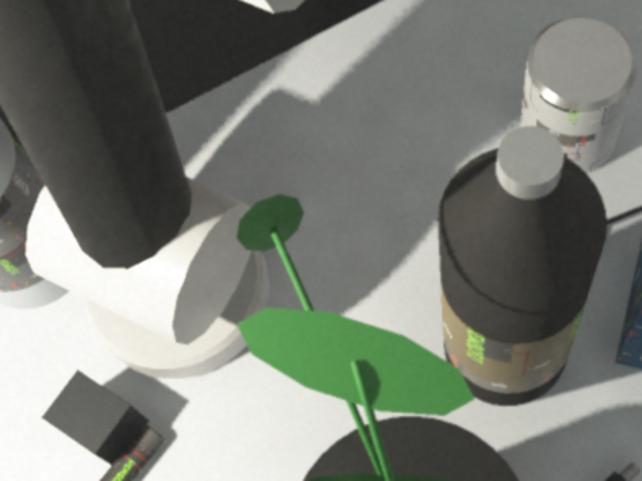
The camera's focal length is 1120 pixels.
Input: How far apart are the can at 579,86 and the bottle at 517,265 in real space, point to point in cm? No need to be exact. Just the number.
Output: 24
Input: Compare the bottle at 517,265 with the block at 95,418: which one is closer to the camera?
Output: bottle
Input: Figure out whether the surface at 147,286 or the surface at 199,374 is nearer the camera.
Output: surface at 147,286
Input: Is the surface at 223,145 farther from the camera than the can at 579,86, or is it the other way around?
Output: surface at 223,145
Input: Say the depth of the surface at 504,77. (Unit: cm) No need to be exact. Just the number.
Output: 87
Input: the depth at the surface at 116,286 in cm? No need to be exact. Just the number.
Output: 70
Input: The surface at 334,268 — depth in cm? No need to be exact. Just the number.
Output: 83
Input: Tell me if the surface at 358,238 is nearer to the camera than 200 centimeters.
Output: yes
